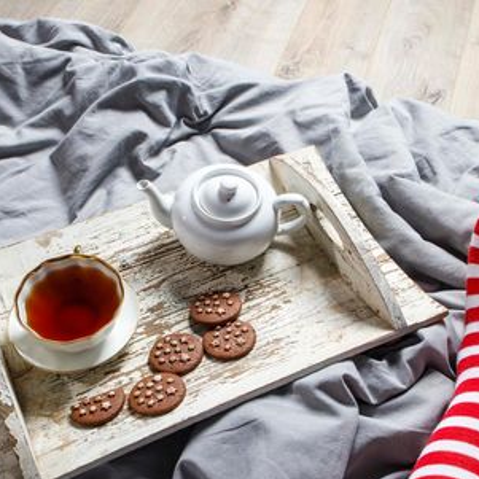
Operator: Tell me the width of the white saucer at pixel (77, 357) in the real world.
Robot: 13 centimeters.
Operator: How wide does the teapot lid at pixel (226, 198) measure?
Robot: 7 centimeters.
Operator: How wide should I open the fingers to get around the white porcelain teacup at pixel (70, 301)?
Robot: 10 centimeters.
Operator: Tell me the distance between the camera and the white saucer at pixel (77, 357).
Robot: 121 centimeters.
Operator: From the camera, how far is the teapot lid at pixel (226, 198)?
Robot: 125 centimeters.
